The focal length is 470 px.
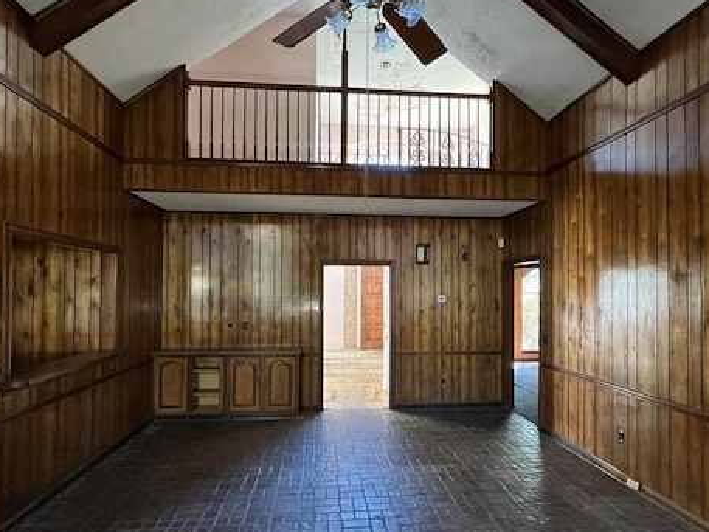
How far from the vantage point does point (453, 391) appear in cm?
631

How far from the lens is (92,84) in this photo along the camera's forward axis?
4187mm

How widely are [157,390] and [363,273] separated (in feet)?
25.2

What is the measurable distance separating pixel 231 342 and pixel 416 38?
4.24m

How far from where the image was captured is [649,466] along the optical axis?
355 centimetres

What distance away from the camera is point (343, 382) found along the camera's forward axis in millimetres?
8295

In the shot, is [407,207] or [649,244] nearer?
[649,244]

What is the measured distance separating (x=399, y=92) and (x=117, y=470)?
4783mm

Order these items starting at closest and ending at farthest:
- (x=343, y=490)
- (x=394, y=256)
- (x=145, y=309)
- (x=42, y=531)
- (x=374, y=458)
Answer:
1. (x=42, y=531)
2. (x=343, y=490)
3. (x=374, y=458)
4. (x=145, y=309)
5. (x=394, y=256)

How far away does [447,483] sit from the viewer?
3.75 metres

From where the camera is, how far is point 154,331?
569 centimetres

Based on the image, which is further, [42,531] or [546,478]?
[546,478]

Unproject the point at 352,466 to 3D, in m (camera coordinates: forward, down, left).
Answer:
(4.10, 1.79, 0.01)

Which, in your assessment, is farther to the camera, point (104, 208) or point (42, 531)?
point (104, 208)

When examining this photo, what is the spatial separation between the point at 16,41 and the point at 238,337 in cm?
385

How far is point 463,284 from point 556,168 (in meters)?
2.00

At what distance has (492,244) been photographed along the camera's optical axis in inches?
256

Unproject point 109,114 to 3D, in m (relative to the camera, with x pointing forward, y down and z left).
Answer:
(4.52, -1.45, 2.35)

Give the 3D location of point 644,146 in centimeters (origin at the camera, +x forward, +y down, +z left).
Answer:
(371, -93, -227)

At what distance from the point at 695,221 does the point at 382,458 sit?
10.3 feet

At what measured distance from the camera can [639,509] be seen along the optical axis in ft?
10.9

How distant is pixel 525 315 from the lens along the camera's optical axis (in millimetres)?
11607

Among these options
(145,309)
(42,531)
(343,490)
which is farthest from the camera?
(145,309)
